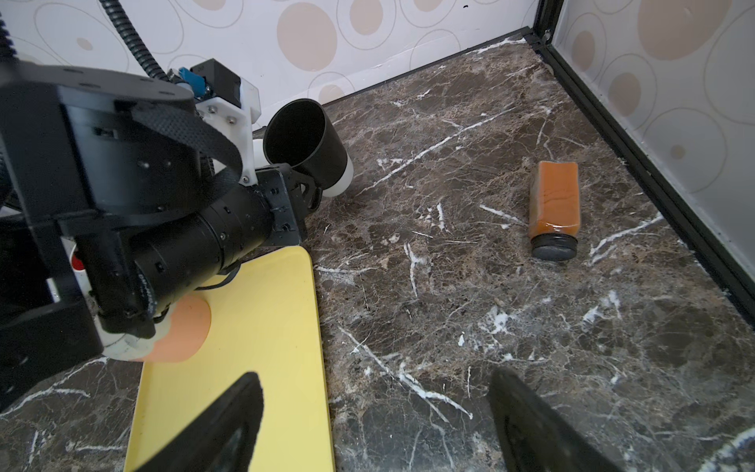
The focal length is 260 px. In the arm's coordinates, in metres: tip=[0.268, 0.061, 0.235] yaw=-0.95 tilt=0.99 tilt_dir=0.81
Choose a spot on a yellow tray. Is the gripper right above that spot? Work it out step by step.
Yellow tray: pixel (263, 336)
Where the gripper would land: (432, 383)
Gap right in the image ≈ -0.220 m
Gap up in the image ≈ 0.054 m
Image right, in the arm's axes = (cos(yaw), sin(yaw)) = (cos(-0.95), sin(-0.95)) = (0.582, -0.813)
Image up, in the arm's axes = (-sin(yaw), cos(yaw)) = (0.813, 0.582)
Move = gap right × image right + gap up × image up = -0.220 × (0.582, -0.813) + 0.054 × (0.813, 0.582) = (-0.084, 0.210) m
Goal = tip + move = (0.268, 0.061) + (-0.084, 0.210) = (0.184, 0.271) m
Length of the move = √((-0.084)² + 0.210²) = 0.226 m
Lined up (within 0.02 m)? 0.226 ≥ 0.02, so no
